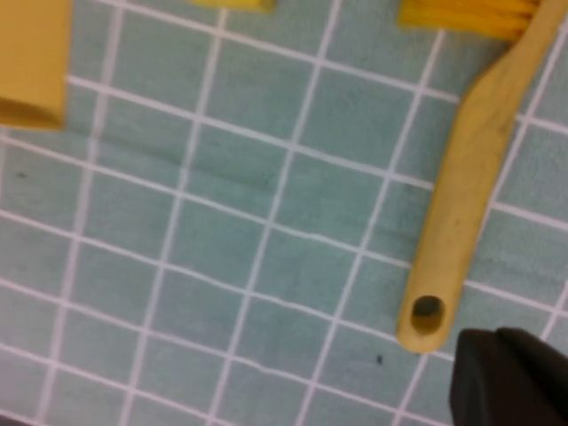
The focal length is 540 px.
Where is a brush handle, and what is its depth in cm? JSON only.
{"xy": [484, 122], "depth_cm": 22.8}
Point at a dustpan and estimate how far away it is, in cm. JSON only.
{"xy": [34, 26], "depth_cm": 25.8}
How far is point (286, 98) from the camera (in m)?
0.252
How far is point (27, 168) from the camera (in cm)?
27.9
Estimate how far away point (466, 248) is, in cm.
24.0
